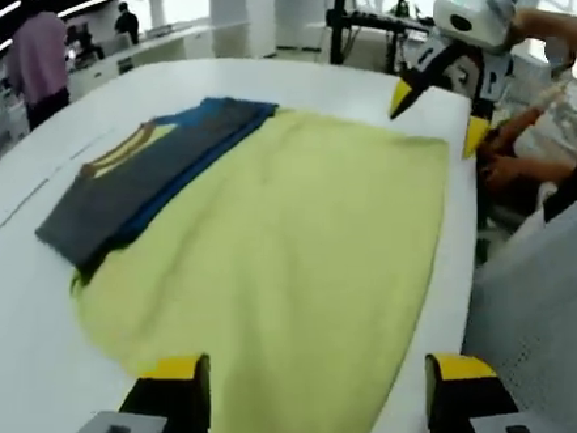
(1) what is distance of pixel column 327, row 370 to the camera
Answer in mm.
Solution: I'd estimate 134mm.
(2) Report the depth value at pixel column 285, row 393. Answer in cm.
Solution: 12.6cm.
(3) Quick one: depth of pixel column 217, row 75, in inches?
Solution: About 23.5in from the camera.
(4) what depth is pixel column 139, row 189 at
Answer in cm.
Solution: Close to 25.8cm.
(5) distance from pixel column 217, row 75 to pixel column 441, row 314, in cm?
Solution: roughly 66.2cm
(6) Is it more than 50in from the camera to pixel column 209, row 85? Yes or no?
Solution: no
